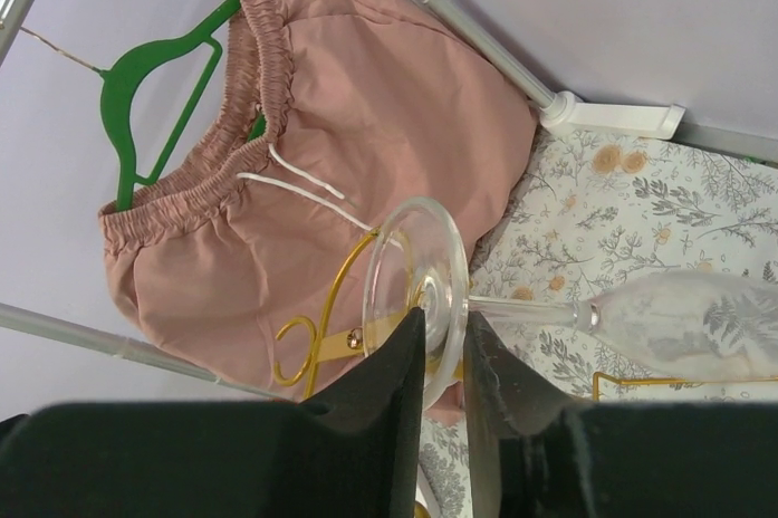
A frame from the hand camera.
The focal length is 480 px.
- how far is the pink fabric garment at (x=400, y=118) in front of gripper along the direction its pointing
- Approximately 36.9 centimetres.
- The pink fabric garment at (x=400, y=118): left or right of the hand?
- Left.
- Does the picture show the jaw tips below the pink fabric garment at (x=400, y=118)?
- Yes.
